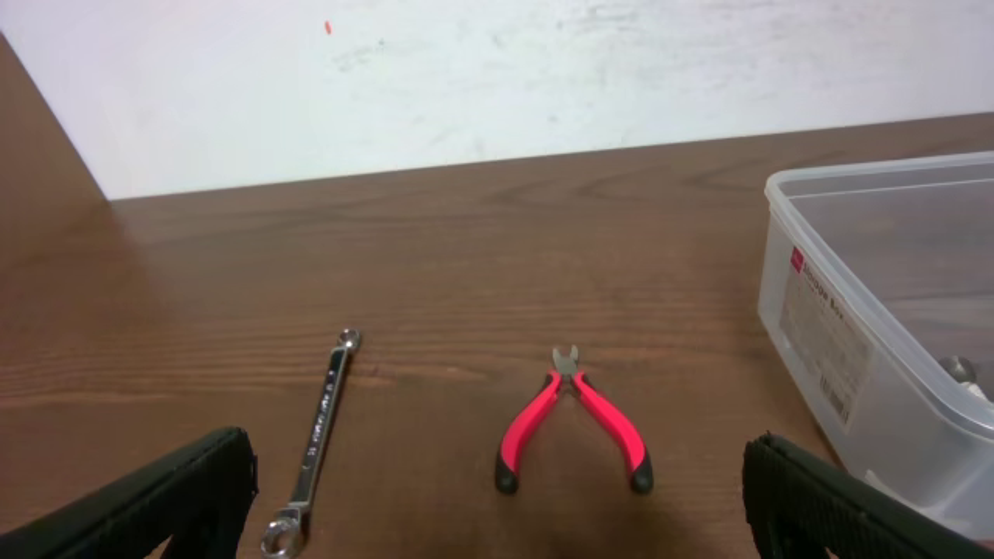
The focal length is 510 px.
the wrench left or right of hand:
left
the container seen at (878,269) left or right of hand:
right
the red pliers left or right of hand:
right
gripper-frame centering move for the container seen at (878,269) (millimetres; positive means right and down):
255, 69
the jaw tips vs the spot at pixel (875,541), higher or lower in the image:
higher
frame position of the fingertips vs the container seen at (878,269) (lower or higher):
lower
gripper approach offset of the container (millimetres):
236
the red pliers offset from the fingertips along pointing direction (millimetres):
183
